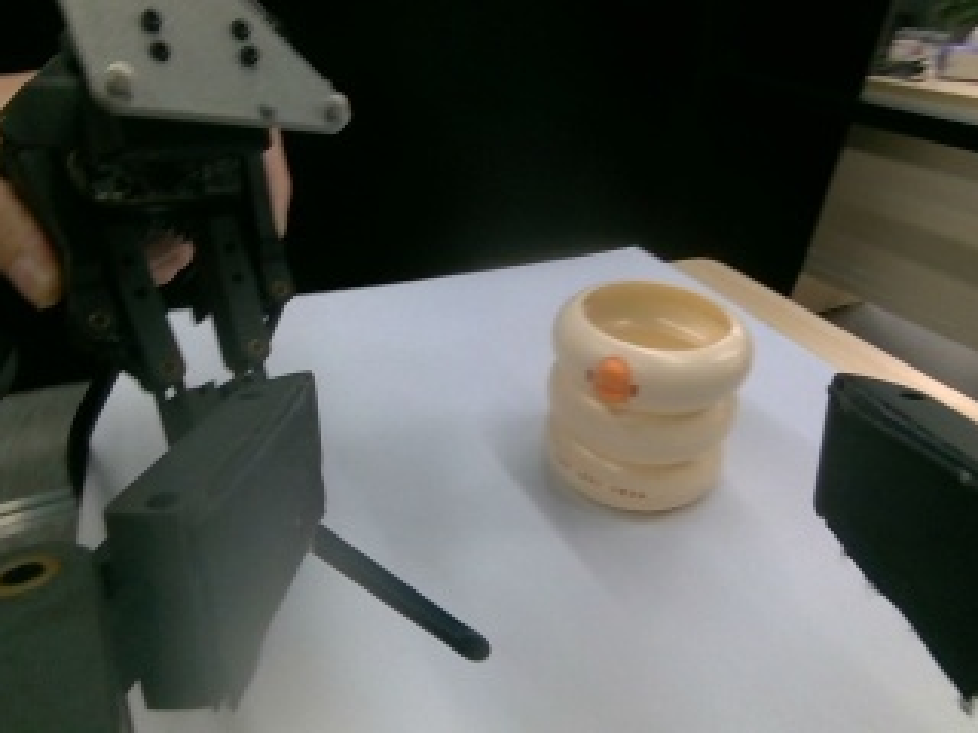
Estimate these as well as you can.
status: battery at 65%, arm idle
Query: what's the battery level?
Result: 65%
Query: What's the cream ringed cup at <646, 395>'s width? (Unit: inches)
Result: In reality, the cream ringed cup at <646, 395> is 3.9 in wide.
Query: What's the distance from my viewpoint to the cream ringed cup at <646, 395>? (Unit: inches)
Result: The cream ringed cup at <646, 395> is at a depth of 12.3 in.
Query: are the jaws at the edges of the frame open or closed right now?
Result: The gripper is open, with a wide gap between the jaws.
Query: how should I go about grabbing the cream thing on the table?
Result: Close slowly around its sides with light force and keep it upright, since it could be breakable.
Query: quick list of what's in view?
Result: Cream ringed cup, dark stick, white tabletop, another gripper, part of a hand
